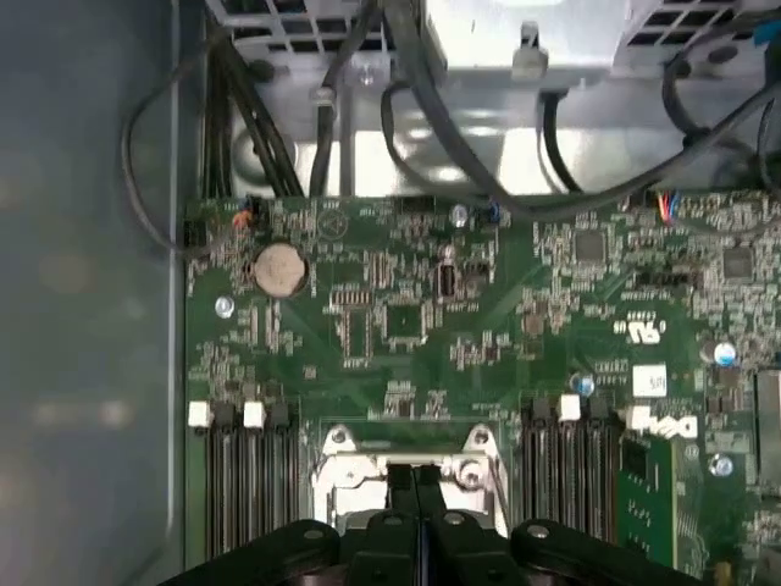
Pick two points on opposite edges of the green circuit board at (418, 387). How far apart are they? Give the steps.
True size ≈ 22.7 cm
Endpoints: (186, 382), (770, 395)
Apparent size = √((770 − 186)² + (395 − 382)²) = 584 px
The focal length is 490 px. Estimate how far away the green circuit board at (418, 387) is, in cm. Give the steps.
Depth = focal length × true size ÷ apparent size = 490 × 22.7 ÷ 584 = 19.0 cm
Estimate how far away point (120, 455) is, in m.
0.155
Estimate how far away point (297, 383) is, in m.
0.192
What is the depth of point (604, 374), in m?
0.189
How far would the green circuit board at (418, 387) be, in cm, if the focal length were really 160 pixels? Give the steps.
Depth = focal length × true size ÷ apparent size = 160 × 22.7 ÷ 584 = 6.2 cm
